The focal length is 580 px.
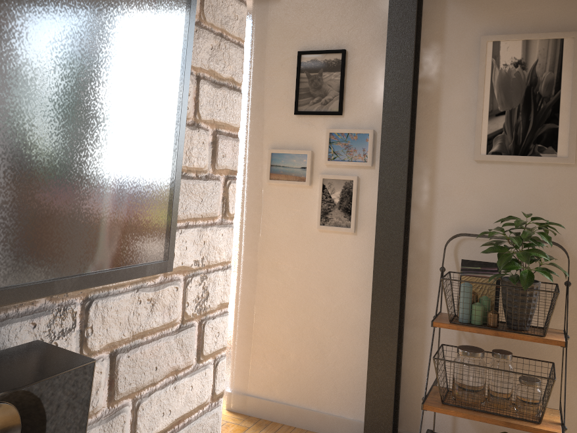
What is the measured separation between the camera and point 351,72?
293 centimetres

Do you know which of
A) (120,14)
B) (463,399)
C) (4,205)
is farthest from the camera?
(463,399)

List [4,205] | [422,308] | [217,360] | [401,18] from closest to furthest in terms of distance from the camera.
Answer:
1. [4,205]
2. [217,360]
3. [401,18]
4. [422,308]

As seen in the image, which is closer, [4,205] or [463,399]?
[4,205]

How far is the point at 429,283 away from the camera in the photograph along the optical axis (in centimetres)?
282

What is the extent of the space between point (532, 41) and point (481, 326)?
1.27 meters

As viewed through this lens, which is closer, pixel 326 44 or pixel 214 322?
pixel 214 322

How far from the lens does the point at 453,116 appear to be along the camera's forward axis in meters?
2.74

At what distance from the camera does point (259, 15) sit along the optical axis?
10.1 feet

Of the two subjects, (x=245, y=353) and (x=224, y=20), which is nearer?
(x=224, y=20)

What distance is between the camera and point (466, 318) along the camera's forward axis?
2443 millimetres

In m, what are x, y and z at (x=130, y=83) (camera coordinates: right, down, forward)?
(-0.16, -0.13, 0.57)

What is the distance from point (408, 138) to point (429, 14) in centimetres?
64

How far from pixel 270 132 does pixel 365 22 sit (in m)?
0.75

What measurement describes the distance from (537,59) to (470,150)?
0.49m

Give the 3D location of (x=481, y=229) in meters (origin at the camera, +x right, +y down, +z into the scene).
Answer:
(0.89, 0.06, 2.71)

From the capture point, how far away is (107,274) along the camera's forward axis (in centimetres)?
57

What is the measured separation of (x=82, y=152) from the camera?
20.5 inches

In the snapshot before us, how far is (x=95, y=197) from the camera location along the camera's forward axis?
0.54 m

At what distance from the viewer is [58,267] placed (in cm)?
51

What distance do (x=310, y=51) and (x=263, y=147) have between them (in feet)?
1.85

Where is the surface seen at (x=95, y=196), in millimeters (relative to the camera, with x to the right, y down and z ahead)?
(-181, -19, 542)

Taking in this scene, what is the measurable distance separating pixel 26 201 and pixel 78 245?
0.25 ft
